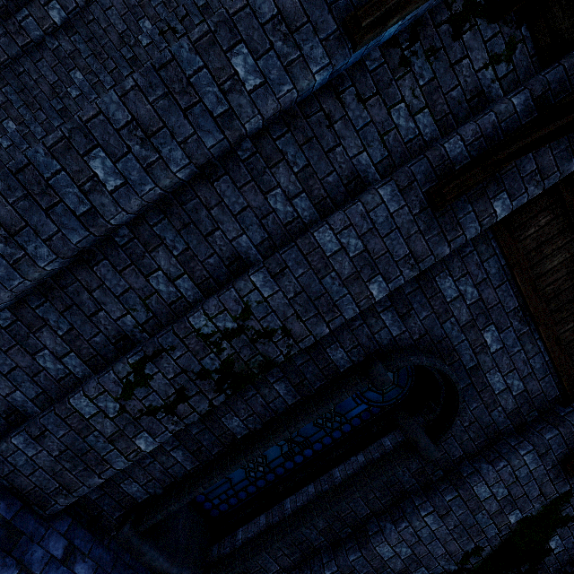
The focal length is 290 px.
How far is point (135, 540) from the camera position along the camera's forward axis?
333 cm

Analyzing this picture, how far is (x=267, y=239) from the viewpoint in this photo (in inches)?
119

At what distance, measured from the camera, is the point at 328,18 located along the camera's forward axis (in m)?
2.40

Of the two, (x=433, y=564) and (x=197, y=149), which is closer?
(x=197, y=149)

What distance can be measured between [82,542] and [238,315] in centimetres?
331

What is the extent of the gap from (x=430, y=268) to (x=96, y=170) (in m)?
3.48

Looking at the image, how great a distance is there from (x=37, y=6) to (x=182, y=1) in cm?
235

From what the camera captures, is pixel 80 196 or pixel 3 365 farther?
pixel 3 365

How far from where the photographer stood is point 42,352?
3062mm

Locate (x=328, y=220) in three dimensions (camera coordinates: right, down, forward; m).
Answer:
(0.41, -0.65, 2.80)

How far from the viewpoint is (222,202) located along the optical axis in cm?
291

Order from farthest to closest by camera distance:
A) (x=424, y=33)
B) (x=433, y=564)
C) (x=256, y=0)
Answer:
1. (x=433, y=564)
2. (x=424, y=33)
3. (x=256, y=0)

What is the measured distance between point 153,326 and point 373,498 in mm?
3688

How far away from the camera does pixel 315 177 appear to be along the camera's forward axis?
2.95 metres

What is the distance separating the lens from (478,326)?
351cm

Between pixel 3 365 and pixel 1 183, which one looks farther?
pixel 3 365

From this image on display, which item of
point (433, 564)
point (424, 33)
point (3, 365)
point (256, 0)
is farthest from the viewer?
point (433, 564)

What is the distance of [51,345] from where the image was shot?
306cm

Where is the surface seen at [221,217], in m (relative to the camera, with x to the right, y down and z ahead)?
(-0.67, -0.71, 2.94)

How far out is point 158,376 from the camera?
9.66ft

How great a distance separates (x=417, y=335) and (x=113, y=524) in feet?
14.6

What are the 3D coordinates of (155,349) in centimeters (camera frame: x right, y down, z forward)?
(-132, 63, 288)

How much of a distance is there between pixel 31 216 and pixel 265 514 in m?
4.45
